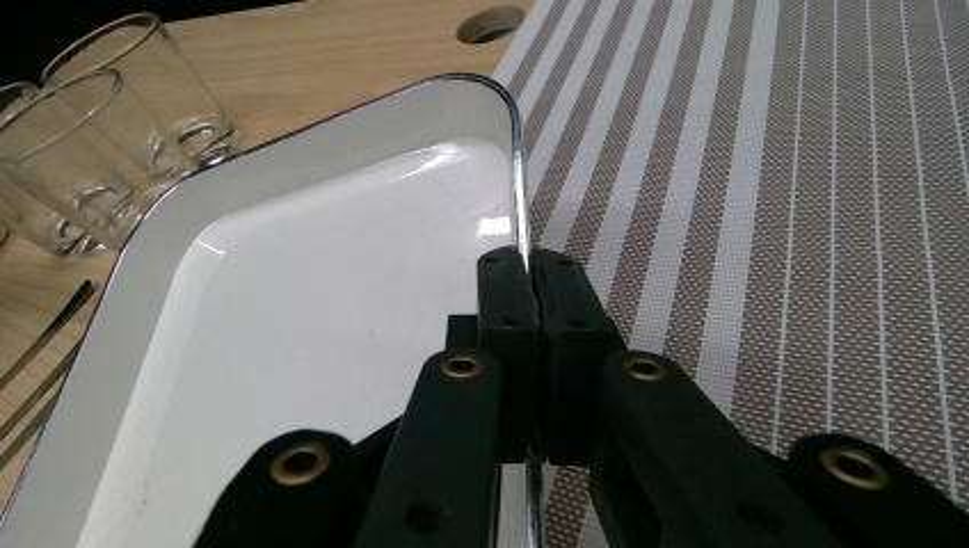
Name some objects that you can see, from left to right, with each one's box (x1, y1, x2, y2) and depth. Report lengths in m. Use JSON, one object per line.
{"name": "clear drinking glass", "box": [0, 71, 190, 247], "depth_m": 0.224}
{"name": "clear drinking glass", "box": [0, 82, 103, 256], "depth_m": 0.314}
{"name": "clear drinking glass", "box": [41, 14, 238, 164], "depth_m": 0.272}
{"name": "striped placemat", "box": [496, 0, 969, 507], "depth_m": 0.192}

